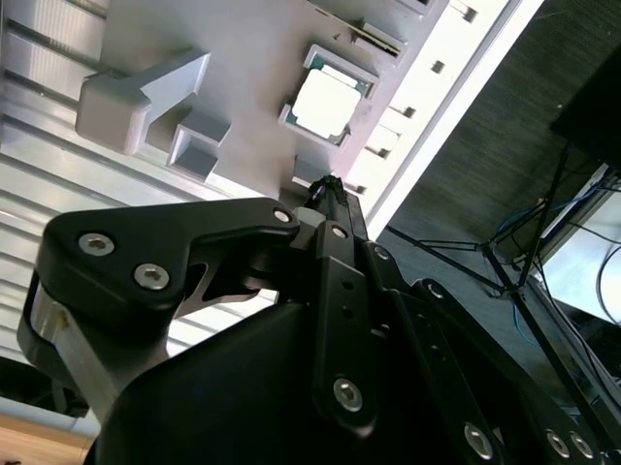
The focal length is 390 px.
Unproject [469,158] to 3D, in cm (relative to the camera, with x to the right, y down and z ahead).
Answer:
(50.7, -22.6, 121.4)

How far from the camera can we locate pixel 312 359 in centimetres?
7.1

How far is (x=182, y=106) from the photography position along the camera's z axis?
12.32 inches

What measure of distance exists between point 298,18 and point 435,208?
1131mm

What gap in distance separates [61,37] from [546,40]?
1166mm

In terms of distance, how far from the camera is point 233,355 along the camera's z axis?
0.071 metres

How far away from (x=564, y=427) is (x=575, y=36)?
4.174 feet

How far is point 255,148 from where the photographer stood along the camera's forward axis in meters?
0.330

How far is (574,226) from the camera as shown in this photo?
116.5cm

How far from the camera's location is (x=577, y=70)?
1062 millimetres

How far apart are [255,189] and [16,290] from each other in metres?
0.310

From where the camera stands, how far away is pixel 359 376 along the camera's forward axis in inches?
2.79

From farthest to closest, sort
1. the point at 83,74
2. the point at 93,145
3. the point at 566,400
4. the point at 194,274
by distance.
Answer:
the point at 566,400 > the point at 93,145 > the point at 83,74 > the point at 194,274

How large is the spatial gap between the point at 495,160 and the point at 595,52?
369 millimetres

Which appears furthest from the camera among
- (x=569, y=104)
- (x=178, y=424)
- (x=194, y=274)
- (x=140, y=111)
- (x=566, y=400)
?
(x=566, y=400)

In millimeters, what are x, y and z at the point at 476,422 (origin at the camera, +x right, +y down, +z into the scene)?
(31, 36, 71)

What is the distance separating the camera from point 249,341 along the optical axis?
0.247 feet

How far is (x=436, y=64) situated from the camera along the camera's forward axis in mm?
298

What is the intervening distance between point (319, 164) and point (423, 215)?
42.05 inches

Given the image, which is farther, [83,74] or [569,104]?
[569,104]

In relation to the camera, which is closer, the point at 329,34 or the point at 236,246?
the point at 236,246

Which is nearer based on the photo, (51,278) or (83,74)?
(51,278)

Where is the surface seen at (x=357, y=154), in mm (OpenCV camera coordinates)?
(41, -64, 330)
